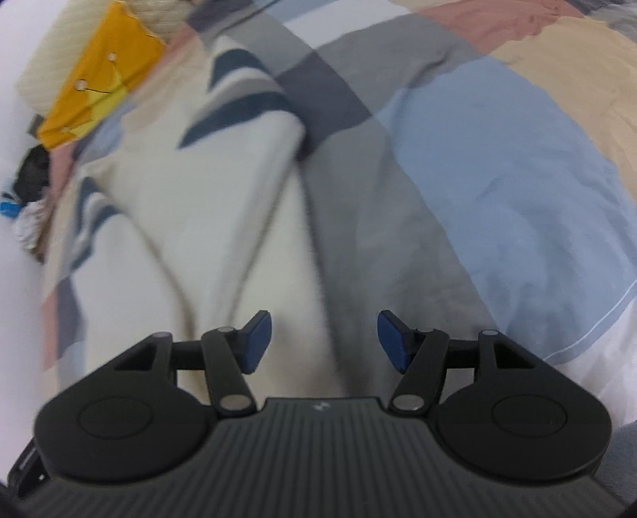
Q1. Nearer to camera: the point at (195, 181), or the patchwork bed cover at (498, 191)?
(A) the patchwork bed cover at (498, 191)
(B) the point at (195, 181)
A1. (A)

Q2. Tell me how far into the scene the point at (370, 194) sits, measured from the camera.
(A) 13.9 centimeters
(B) 34.2 centimeters
(C) 21.8 centimeters
(D) 53.7 centimeters
A2. (C)

Q3. Depth to the point at (347, 249), please.
(A) 11.2 centimeters
(B) 20.9 centimeters
A3. (B)

Q4. Please report the distance between the lens and the point at (114, 460).
A4. 3.2 centimeters

Q5. I'm trying to figure out if the point at (546, 103) or the point at (433, 470) is closer to the camera. Which?
(A) the point at (546, 103)
(B) the point at (433, 470)
A5. (B)

Q6. Give the depth of the point at (490, 289) relative to the camera.
(A) 15.8 centimeters
(B) 8.1 centimeters
A6. (A)

Q7. Please give distance of the patchwork bed cover at (498, 191) from the point at (195, 181).
(A) 25.8 centimeters
(B) 18.2 centimeters
A7. (A)

Q8. What's the length of the vector from the point at (546, 103) to the point at (370, 194)?
(A) 18.3 centimeters
(B) 168.8 centimeters
(C) 38.4 centimeters
(D) 80.5 centimeters
A8. (A)

